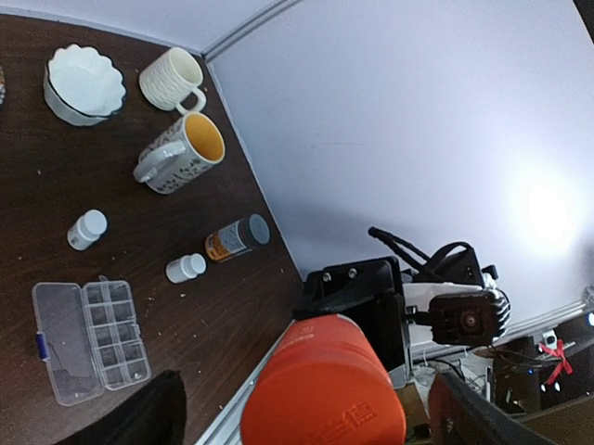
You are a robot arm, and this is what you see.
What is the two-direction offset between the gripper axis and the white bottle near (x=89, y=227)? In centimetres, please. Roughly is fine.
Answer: You'd move 24 centimetres left and 3 centimetres down.
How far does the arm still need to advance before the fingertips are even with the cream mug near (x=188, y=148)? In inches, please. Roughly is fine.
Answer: The cream mug near (x=188, y=148): 13 inches.
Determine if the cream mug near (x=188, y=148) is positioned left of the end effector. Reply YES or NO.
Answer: YES
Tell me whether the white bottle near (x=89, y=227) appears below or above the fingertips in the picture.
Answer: In the picture, the white bottle near (x=89, y=227) is above the fingertips.
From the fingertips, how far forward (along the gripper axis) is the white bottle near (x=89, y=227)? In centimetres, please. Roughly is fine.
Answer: I'd say 20 centimetres.
